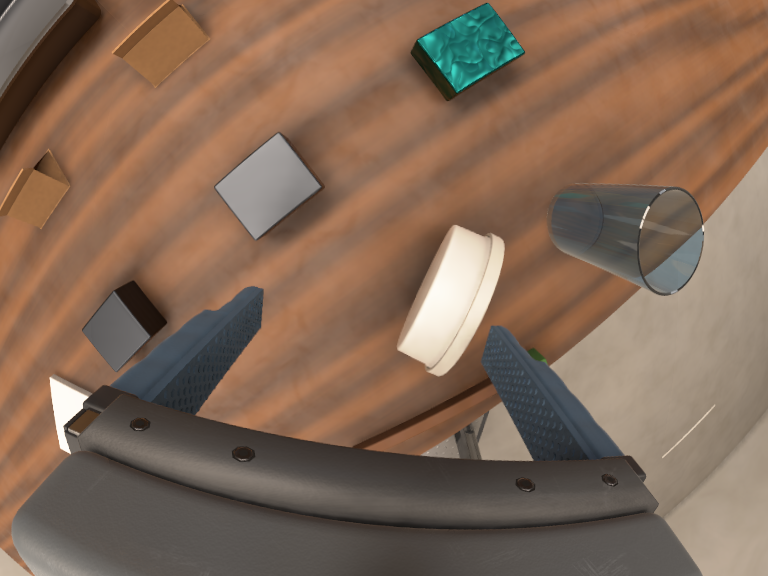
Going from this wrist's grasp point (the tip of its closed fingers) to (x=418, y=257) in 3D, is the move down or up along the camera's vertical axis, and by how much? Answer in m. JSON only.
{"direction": "up", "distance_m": 0.046}

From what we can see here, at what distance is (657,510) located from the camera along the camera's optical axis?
6.161 ft

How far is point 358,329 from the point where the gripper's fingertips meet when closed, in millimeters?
103

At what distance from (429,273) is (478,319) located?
2.77 inches

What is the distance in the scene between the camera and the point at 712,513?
1636mm

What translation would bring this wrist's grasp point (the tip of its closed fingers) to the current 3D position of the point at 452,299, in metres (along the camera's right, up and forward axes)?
(0.043, 0.015, 0.001)

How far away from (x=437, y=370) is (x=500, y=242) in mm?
90

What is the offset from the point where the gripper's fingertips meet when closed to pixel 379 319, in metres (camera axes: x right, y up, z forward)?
(0.001, -0.004, 0.100)

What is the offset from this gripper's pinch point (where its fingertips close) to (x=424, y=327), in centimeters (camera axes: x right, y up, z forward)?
(2.8, -0.1, 0.7)

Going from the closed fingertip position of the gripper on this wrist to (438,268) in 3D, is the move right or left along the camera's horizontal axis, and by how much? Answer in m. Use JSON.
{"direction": "right", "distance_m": 0.036}

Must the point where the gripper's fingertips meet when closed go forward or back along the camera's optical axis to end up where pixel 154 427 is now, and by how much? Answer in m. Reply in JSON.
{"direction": "back", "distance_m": 0.143}

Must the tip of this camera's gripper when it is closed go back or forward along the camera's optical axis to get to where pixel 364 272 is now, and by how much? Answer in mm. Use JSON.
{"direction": "forward", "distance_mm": 88}

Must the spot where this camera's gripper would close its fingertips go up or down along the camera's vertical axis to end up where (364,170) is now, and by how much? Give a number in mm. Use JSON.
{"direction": "up", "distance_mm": 111}

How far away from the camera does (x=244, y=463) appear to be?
62mm

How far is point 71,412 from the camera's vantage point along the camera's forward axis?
294 mm

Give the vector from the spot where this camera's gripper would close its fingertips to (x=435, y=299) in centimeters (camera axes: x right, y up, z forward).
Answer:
(3.4, 1.5, 0.2)

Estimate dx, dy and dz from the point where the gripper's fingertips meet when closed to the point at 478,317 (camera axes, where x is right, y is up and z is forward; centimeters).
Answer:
(5.7, 0.6, -0.4)

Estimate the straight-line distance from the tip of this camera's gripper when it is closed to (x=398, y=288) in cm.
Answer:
9.8

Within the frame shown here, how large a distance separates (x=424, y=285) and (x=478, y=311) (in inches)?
2.51

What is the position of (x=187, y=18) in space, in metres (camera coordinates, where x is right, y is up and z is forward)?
(-0.147, 0.202, 0.202)
